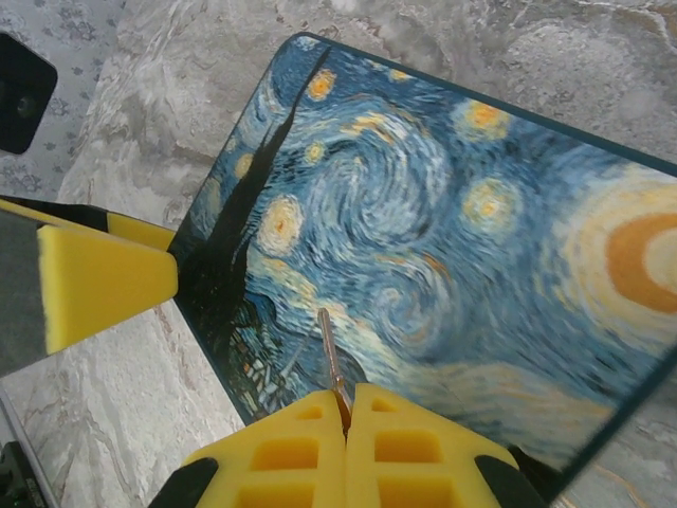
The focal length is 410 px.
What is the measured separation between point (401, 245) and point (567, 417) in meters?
0.057

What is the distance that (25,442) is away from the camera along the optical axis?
1.422 ft

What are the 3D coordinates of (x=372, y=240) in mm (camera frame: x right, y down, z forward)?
(10, -4, 124)

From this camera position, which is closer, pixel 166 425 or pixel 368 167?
pixel 368 167

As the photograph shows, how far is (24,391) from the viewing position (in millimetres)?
468

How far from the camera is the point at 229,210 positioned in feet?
0.564

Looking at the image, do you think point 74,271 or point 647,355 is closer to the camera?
point 647,355

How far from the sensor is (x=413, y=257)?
11.4 centimetres

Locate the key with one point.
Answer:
(330, 355)

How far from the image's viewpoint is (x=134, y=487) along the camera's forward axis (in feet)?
0.979

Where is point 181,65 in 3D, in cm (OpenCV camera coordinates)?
(-15.8, -18.8, 40.8)

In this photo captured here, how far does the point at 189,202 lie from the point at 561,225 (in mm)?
303

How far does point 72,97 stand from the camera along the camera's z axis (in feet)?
1.954

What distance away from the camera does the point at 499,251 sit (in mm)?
100

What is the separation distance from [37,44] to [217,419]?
58.8 cm

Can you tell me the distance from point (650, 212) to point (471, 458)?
6.3cm

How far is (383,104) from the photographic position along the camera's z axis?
13.3cm

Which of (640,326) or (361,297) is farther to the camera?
(361,297)
